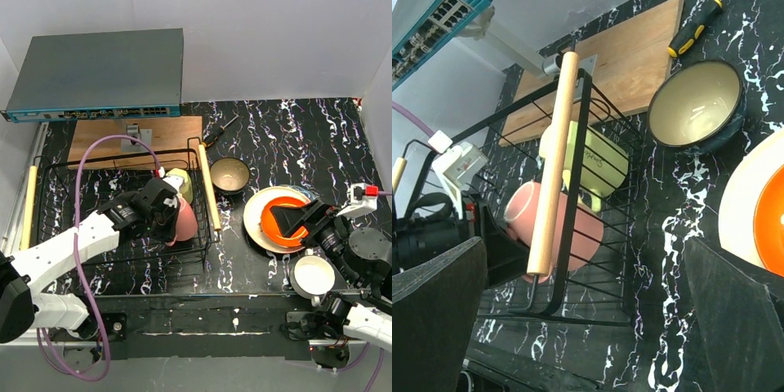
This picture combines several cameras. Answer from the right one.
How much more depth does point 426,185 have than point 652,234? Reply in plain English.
Point 426,185 is more remote from the camera than point 652,234 by 0.321 meters.
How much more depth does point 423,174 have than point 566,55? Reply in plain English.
Point 423,174 is more remote from the camera than point 566,55 by 0.301 meters.
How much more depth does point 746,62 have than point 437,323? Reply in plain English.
Point 746,62 is more remote from the camera than point 437,323 by 0.378 meters.
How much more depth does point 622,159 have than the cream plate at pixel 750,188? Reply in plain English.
Point 622,159 is more remote from the camera than the cream plate at pixel 750,188 by 0.126 meters.
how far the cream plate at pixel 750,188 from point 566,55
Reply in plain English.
Going straight from the cream plate at pixel 750,188 to point 566,55 covers 0.245 meters.
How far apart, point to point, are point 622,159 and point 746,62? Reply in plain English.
Between point 622,159 and point 746,62, the distance is 0.213 meters.
